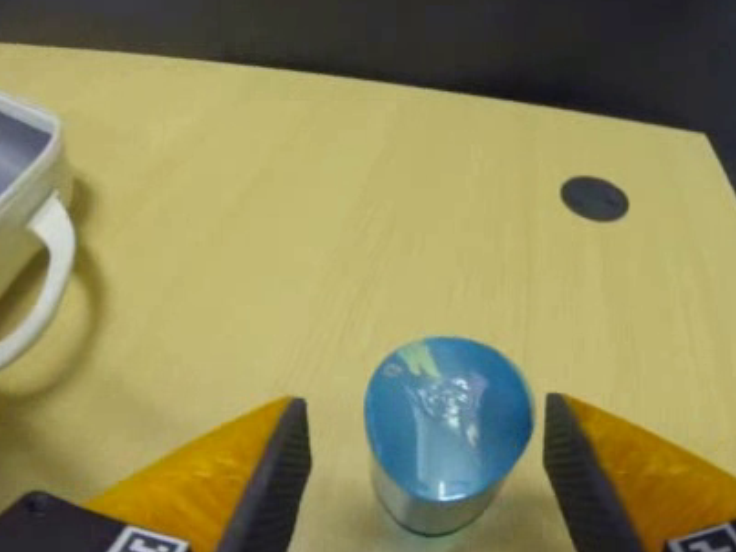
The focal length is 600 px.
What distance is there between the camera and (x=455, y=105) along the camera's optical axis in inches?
21.71

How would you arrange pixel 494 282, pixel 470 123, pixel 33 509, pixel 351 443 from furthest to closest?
pixel 470 123 → pixel 494 282 → pixel 351 443 → pixel 33 509

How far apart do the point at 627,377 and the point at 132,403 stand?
28.3 centimetres

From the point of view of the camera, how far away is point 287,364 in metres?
0.338

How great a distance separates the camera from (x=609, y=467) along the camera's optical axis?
110 millimetres

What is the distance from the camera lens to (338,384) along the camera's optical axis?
0.328 m

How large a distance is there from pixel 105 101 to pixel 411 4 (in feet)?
1.120

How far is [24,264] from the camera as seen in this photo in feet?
1.172

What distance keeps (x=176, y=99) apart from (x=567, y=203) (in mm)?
396

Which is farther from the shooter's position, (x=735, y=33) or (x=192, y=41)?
(x=192, y=41)

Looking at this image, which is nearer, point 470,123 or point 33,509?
point 33,509

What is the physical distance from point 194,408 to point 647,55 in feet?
1.771

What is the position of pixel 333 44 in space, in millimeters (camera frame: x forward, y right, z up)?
(600, -40, 280)

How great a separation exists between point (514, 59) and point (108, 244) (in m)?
0.434

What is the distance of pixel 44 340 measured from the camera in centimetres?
34.0

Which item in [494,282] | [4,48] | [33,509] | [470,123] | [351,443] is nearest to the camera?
[33,509]

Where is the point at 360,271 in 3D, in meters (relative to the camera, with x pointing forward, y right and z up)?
(0.393, -0.005, 0.004)

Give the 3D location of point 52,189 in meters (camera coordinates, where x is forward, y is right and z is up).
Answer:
(0.360, -0.214, 0.059)

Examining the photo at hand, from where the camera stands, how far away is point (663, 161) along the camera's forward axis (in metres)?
0.485

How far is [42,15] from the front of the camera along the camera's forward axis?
65.8cm

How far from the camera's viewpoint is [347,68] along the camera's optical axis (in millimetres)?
621

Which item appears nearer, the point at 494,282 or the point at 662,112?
the point at 494,282

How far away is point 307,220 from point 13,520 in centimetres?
36.4
